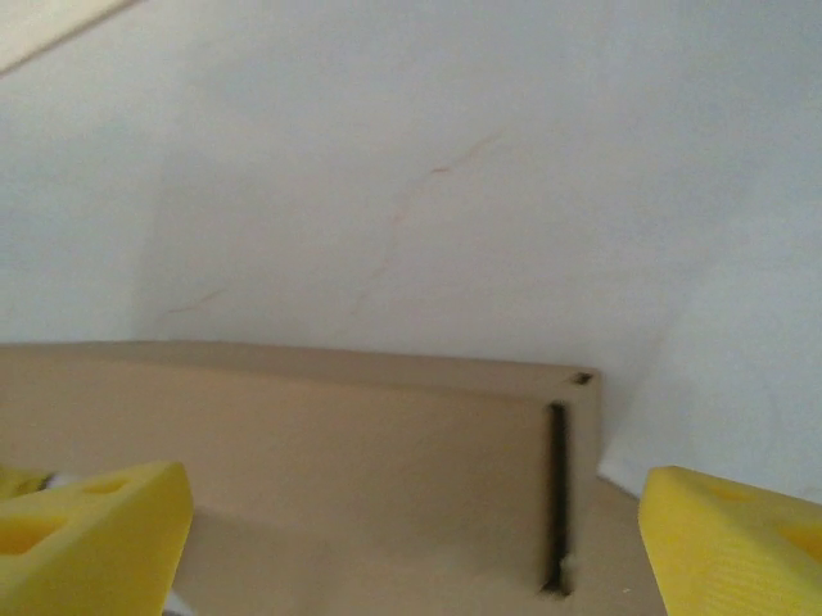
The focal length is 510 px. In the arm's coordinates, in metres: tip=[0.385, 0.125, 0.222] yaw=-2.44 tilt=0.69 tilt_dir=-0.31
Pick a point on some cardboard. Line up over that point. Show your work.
Cardboard: pixel (366, 481)
Where the gripper would land: (482, 450)
Gap right in the picture ≈ -0.035 m
Gap up in the picture ≈ -0.011 m
Picture right, in the arm's axes = (cos(yaw), sin(yaw)) = (cos(-2.44), sin(-2.44)) = (-0.764, -0.645)
Picture up, in the arm's axes = (-sin(yaw), cos(yaw)) = (0.645, -0.764)
Move = gap right × picture right + gap up × picture up = -0.035 × (-0.764, -0.645) + (-0.011) × (0.645, -0.764) = (0.020, 0.031) m
New position = tip + move = (0.385, 0.125) + (0.020, 0.031) = (0.405, 0.156) m
Distance to move = √(0.020² + 0.031²) = 0.037 m
Lined up to begin with (within 0.02 m)? 0.037 ≥ 0.02, so no
